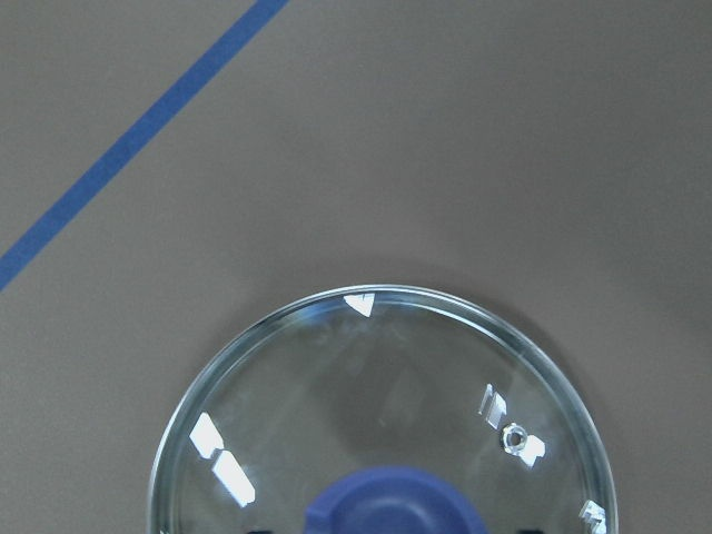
Input: Looking at this photo, what's the depth of pixel (213, 490) (cm)? No need to be exact.
Output: 21 centimetres.
Input: Could you estimate how far pixel (104, 75) is from the camera (cm)? No need to be exact.
Output: 22 centimetres.
Input: Range to pixel (670, 263) (cm)? No need to be exact.
Output: 22 centimetres.
Input: From the viewpoint of this shot, is pixel (230, 482) under 10 centimetres away? (Y/N)
Output: N.
Input: Guess how far pixel (284, 422) is from the lens. Report lengths in cm. No need to be exact.
Output: 21 centimetres.
